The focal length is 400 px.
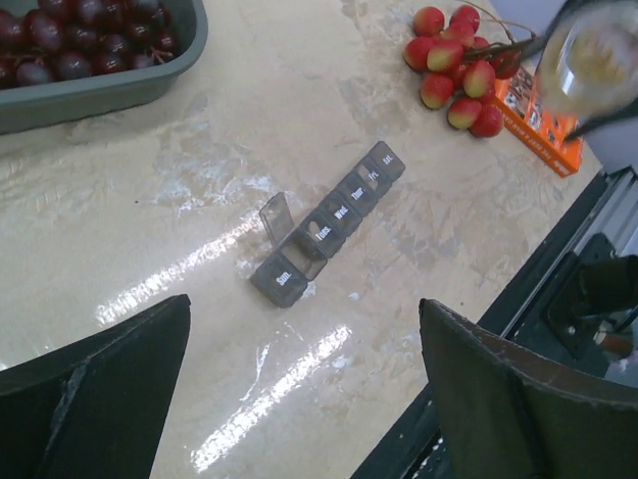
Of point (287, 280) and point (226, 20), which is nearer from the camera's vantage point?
point (287, 280)

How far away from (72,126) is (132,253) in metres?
0.108

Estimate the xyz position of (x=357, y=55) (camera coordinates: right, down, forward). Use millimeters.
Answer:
(45, -212, 458)

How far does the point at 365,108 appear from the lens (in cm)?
43.9

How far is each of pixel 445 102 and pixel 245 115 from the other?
24.8 cm

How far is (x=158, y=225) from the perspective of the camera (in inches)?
12.08

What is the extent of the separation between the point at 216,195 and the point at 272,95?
0.124 meters

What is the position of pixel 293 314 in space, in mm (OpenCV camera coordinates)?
(-21, 62, 332)

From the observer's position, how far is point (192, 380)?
284mm

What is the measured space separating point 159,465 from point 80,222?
17.6 centimetres

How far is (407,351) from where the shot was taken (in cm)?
36.9

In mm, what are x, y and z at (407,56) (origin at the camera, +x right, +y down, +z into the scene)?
(108, -222, 480)

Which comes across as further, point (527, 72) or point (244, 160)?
point (527, 72)

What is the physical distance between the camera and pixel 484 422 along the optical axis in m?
0.089

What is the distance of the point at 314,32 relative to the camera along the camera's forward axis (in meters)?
0.440

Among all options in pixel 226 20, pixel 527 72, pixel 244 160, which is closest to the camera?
pixel 244 160

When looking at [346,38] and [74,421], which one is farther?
[346,38]

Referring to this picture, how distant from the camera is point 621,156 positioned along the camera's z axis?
0.652m

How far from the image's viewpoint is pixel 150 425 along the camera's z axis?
0.373ft

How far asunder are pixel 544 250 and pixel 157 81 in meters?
0.480

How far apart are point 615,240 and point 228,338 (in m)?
0.575

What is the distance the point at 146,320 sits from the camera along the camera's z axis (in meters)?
0.115

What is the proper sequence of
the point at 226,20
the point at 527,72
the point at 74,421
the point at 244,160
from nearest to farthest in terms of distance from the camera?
the point at 74,421 < the point at 244,160 < the point at 226,20 < the point at 527,72
